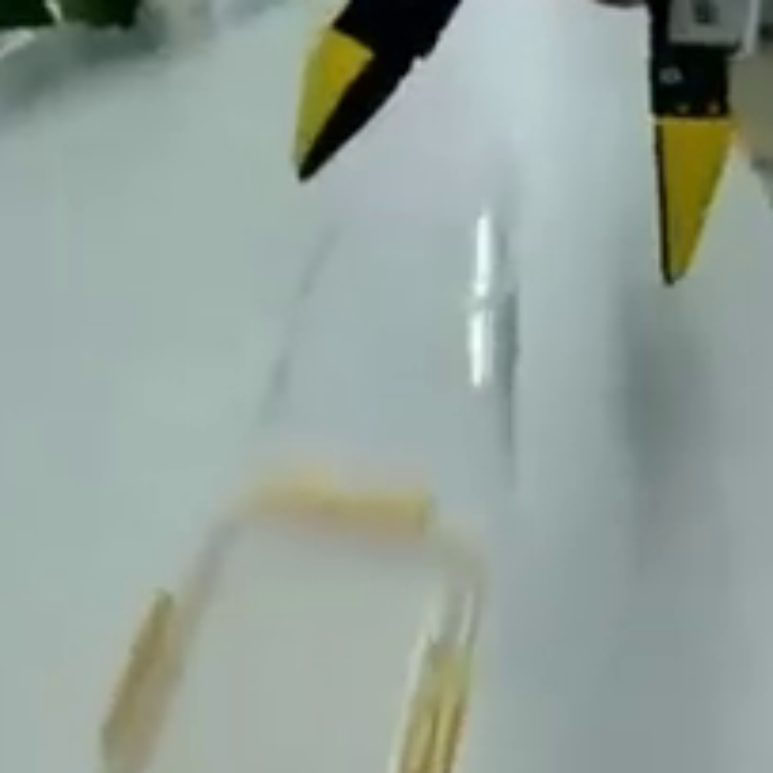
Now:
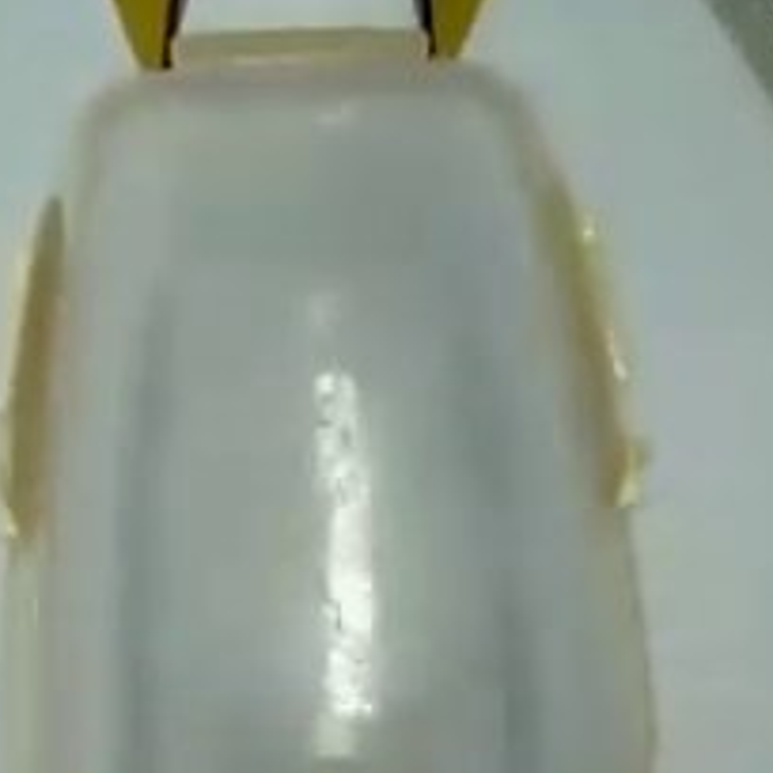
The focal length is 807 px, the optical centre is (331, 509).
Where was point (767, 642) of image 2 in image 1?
[674, 357]
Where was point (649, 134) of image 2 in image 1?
[642, 153]
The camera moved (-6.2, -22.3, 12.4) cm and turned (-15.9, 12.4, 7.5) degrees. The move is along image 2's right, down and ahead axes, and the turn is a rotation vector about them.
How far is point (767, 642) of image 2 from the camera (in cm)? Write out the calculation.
In image 1: (674, 357)
Lens distortion: too large to triangulate
Estimated depth ≈ 21.5 cm
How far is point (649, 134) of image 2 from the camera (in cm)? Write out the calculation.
In image 1: (642, 153)
Lens distortion: too large to triangulate
Estimated depth ≈ 28.9 cm
